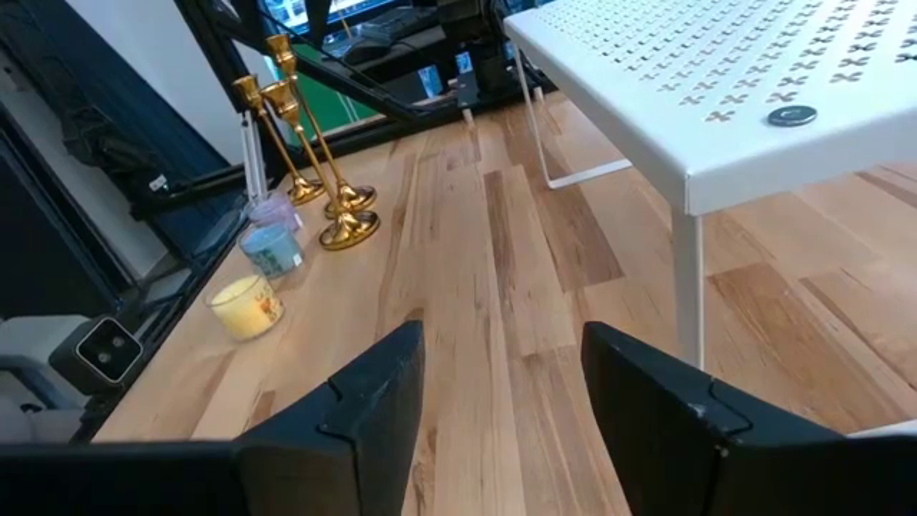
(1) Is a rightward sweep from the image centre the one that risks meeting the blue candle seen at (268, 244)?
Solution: no
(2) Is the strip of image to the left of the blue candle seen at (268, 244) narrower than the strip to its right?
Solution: yes
